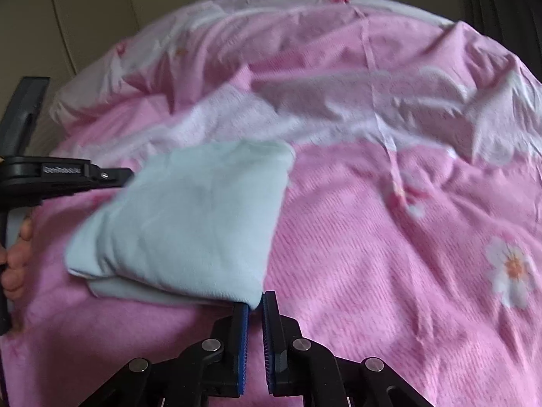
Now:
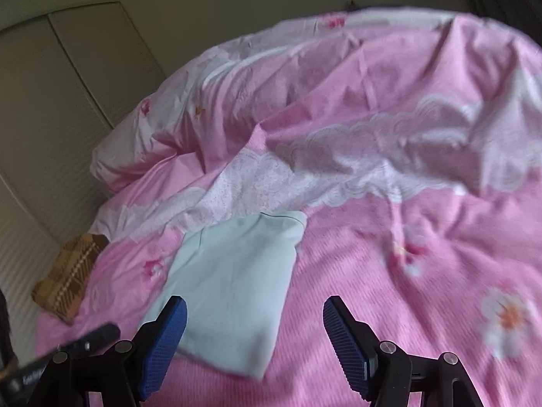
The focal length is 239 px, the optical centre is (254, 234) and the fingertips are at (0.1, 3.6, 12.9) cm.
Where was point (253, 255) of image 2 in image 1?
[234, 178]
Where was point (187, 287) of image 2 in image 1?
[149, 206]
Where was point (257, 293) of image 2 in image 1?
[241, 213]
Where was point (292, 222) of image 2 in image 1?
[281, 149]
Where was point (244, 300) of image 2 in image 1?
[223, 221]
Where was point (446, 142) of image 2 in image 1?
[442, 108]
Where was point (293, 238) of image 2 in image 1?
[285, 162]
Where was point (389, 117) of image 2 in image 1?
[389, 76]
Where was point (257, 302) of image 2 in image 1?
[241, 220]
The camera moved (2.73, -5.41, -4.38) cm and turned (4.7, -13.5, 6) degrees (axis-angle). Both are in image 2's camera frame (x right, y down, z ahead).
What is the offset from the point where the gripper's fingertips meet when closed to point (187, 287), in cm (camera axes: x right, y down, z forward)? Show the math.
Match in image 1: (149, 206)
Lens distortion: small
Corrected for the turn = (149, 206) rotated by (-4.7, 13.5, -6) degrees = (210, 235)
Disparity in y = 235 - 287 = -52 px
Pixels from centre = 235 - 234 = 1 px
Depth = (focal length * move down - pixels from centre * move ahead) / disparity = (239 * (-5.41) - 1 * (-4.38)) / (-52) = (-1292.99 - (-4.38)) / (-52) = -1288.61 / (-52) = 24.8 cm
Right of the camera ~ -7.3 cm
Down from the camera ~ 5.8 cm
Offset = (right, down, depth) - fingertips = (-7.3, 5.8, 24.8) - (0.1, 3.6, 12.9) = (-7.4, 2.2, 11.9) cm
If I closed now, would that point be between the fingertips? no
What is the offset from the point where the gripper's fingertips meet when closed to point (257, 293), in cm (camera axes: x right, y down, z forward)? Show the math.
Match in image 1: (241, 213)
Lens distortion: small
Corrected for the turn = (241, 213) rotated by (-4.7, 13.5, -6) degrees = (297, 231)
Disparity in y = 231 - 293 = -62 px
Pixels from centre = 231 - 234 = -3 px
Depth = (focal length * move down - pixels from centre * move ahead) / disparity = (239 * (-5.41) - (-3) * (-4.38)) / (-62) = (-1292.99 - 13.14) / (-62) = -1306.13 / (-62) = 21.1 cm
Right of the camera ~ 0.3 cm
Down from the camera ~ 5.4 cm
Offset = (right, down, depth) - fingertips = (0.3, 5.4, 21.1) - (0.1, 3.6, 12.9) = (0.2, 1.8, 8.2) cm
If I closed now, would that point be between the fingertips? no
